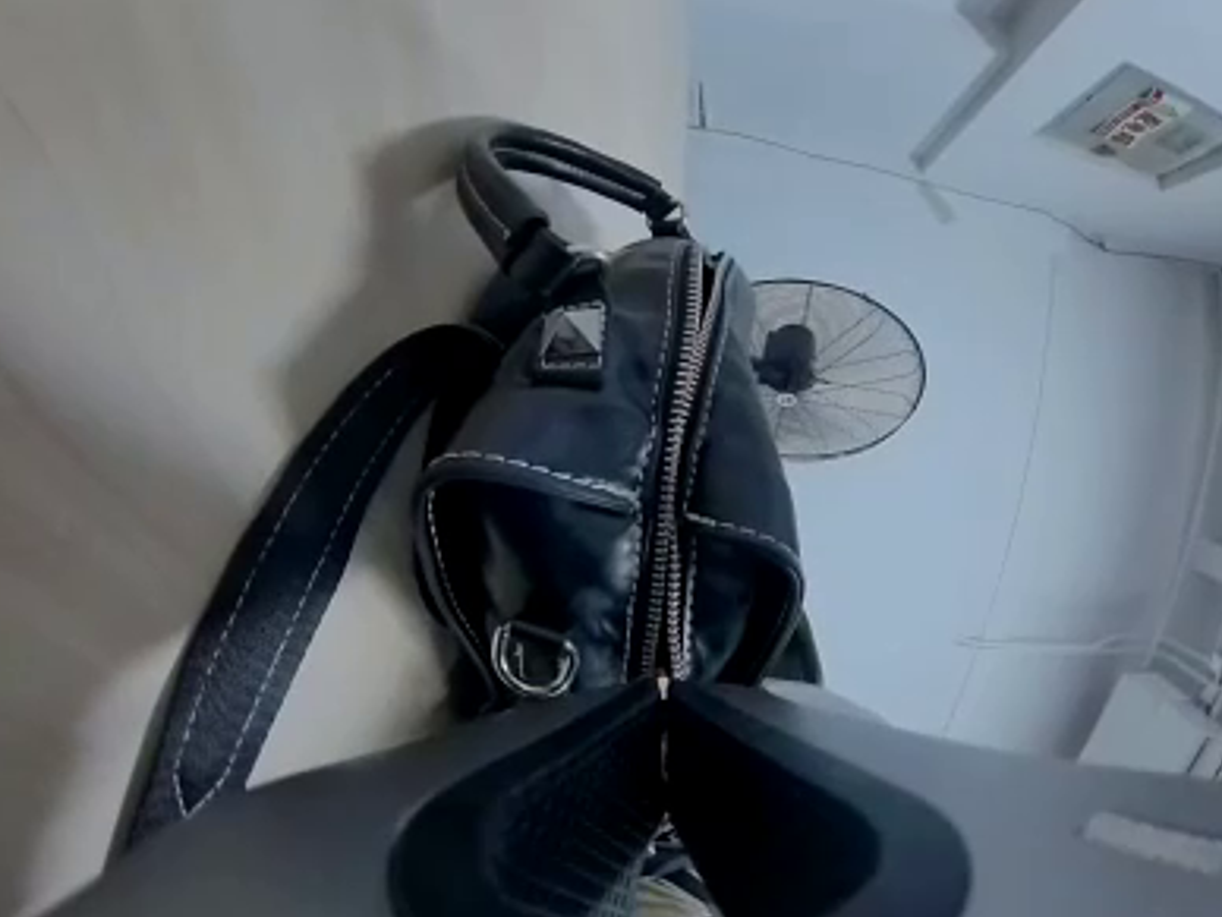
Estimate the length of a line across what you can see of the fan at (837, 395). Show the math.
Real span ~ 47.8 cm
Edge pixels: (837, 288), (837, 455)
Span in pixels = 455 - 288 = 167 px
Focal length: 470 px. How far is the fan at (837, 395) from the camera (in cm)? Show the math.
Depth = focal length * real span / span in pixels = 470 * 47.8 / 167 = 134.5 cm
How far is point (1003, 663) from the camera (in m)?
1.674
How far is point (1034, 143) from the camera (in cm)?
100.8
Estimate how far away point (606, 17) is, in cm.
25.7
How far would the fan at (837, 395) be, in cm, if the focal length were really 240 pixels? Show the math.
Depth = focal length * real span / span in pixels = 240 * 47.8 / 167 = 68.7 cm
